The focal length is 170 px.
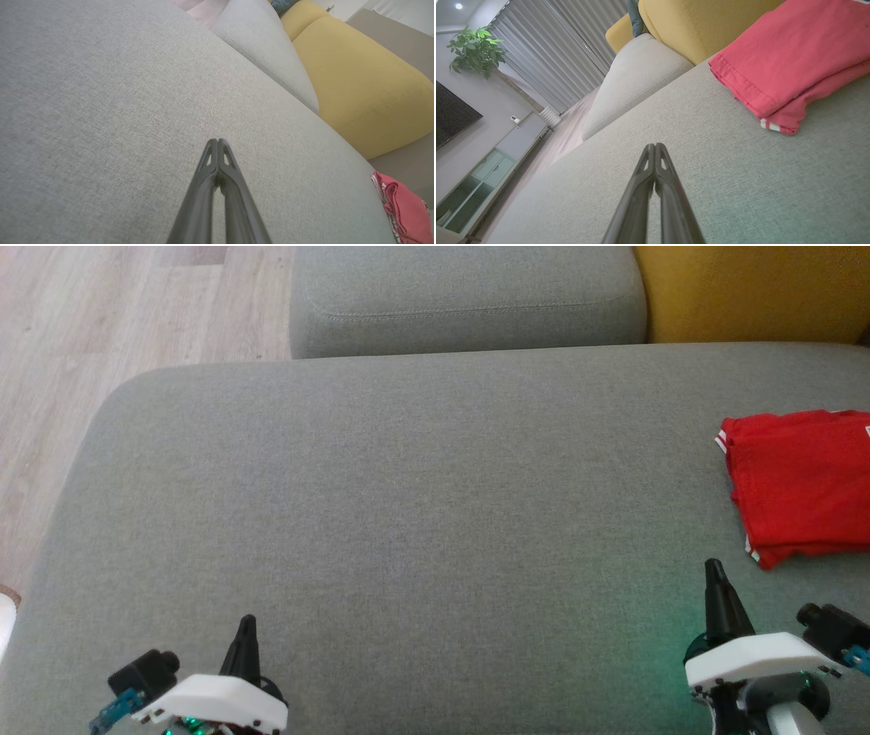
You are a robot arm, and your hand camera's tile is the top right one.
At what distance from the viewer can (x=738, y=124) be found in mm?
195

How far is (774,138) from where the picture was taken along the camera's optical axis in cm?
16.2

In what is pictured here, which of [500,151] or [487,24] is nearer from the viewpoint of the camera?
[500,151]

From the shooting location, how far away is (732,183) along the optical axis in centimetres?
15.8

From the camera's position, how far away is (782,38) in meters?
0.175

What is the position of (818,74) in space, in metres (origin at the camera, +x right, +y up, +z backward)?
(0.142, 0.052, -0.138)

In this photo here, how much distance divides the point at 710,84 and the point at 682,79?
4.62 inches

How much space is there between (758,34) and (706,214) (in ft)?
0.706

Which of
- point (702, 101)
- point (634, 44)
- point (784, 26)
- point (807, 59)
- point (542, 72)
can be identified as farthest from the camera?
point (542, 72)

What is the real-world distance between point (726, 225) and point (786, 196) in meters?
0.053

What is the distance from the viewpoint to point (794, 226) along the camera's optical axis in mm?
117

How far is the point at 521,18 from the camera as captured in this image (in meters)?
3.050

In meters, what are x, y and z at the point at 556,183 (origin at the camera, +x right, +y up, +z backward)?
(-0.224, -0.112, -0.381)

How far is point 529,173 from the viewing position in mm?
2119

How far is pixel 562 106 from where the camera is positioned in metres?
4.048

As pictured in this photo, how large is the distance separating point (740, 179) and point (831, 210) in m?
0.064

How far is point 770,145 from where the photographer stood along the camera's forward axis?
0.160 m

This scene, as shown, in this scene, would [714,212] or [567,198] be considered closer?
[714,212]

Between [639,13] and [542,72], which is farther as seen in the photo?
[542,72]

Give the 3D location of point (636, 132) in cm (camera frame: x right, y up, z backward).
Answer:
(-3.2, 0.4, -31.6)

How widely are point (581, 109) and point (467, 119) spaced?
1.527 meters

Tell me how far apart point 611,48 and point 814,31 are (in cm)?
387.5

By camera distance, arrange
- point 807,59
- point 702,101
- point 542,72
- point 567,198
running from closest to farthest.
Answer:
point 807,59, point 702,101, point 567,198, point 542,72
